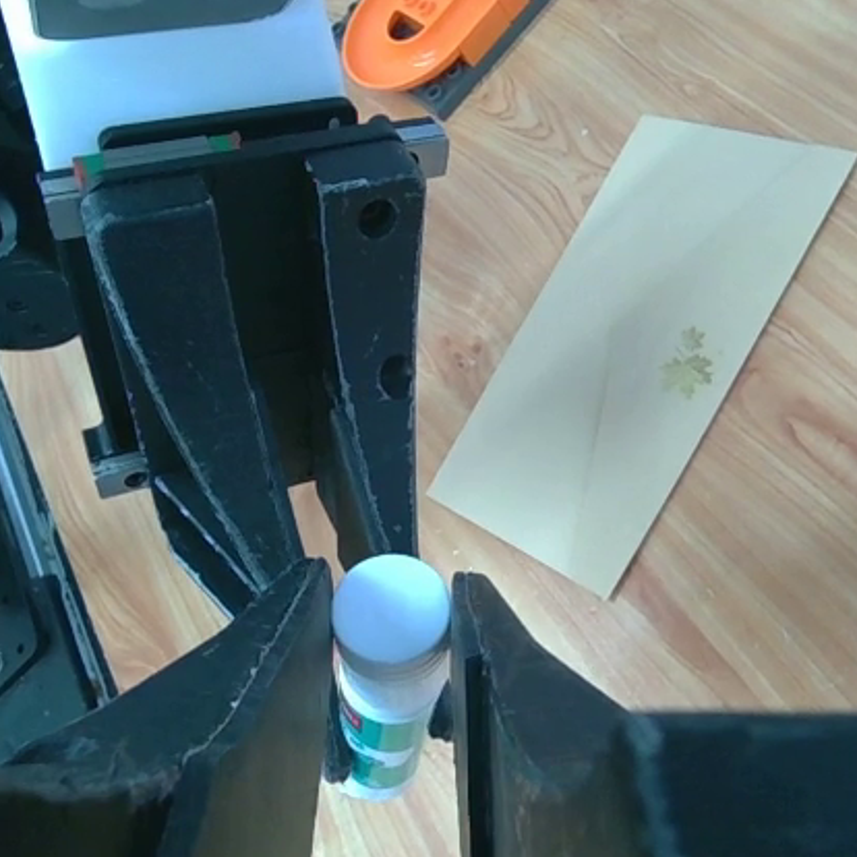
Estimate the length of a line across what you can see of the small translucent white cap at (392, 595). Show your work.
True size ≈ 1.7 cm
Edge pixels: (392, 555), (392, 665)
Apparent size = 665 - 555 = 110 px
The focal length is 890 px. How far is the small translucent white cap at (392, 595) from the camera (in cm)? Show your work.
Depth = focal length * true size / apparent size = 890 * 1.7 / 110 = 13.8 cm
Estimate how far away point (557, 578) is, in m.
0.393
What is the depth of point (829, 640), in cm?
33.1
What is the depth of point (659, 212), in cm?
42.2
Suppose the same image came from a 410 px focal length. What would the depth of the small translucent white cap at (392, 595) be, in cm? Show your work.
Depth = focal length * true size / apparent size = 410 * 1.7 / 110 = 6.3 cm
